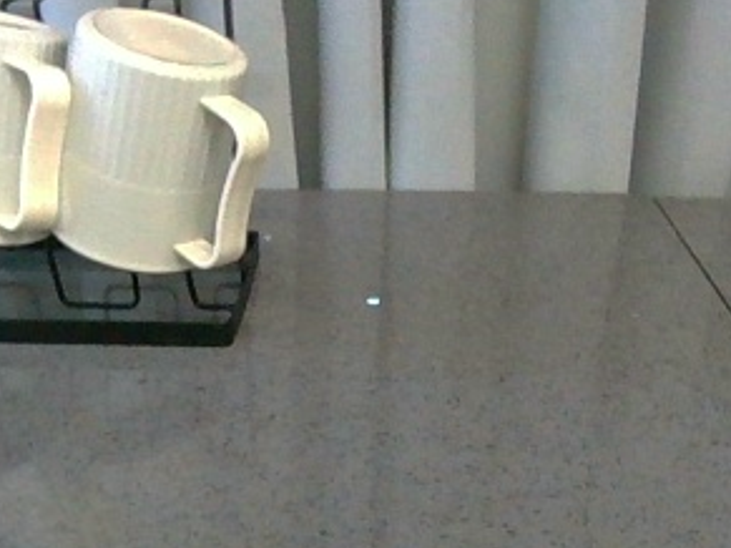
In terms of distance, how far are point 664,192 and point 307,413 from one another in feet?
1.378

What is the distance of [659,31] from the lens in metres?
0.729

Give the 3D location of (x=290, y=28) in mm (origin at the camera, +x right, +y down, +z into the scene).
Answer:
(-54, -171, 728)

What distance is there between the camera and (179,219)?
0.461 metres

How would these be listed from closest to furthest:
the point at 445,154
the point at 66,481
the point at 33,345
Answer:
the point at 66,481
the point at 33,345
the point at 445,154

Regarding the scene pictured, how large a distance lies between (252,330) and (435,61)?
0.279 meters

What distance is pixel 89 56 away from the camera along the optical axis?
43.3 centimetres

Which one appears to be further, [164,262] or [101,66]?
[164,262]

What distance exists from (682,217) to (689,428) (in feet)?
0.963

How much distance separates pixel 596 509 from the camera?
384 millimetres

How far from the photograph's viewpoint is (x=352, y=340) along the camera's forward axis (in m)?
0.519

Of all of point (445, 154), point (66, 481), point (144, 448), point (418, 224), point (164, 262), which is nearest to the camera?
point (66, 481)

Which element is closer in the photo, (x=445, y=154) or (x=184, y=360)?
(x=184, y=360)

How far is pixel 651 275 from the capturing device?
607 millimetres

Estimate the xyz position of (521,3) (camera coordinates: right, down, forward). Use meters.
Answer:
(0.108, -0.186, 0.724)

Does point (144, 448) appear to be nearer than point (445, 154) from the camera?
Yes

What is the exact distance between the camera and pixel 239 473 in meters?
0.402

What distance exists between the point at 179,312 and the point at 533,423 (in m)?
0.205

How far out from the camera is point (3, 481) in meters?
0.393

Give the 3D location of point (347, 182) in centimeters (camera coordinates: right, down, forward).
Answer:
(-1.4, -6.6, 75.8)

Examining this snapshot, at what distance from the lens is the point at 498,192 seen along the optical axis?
75.2 centimetres

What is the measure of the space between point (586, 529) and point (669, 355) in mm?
163

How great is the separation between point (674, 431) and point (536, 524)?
0.328ft
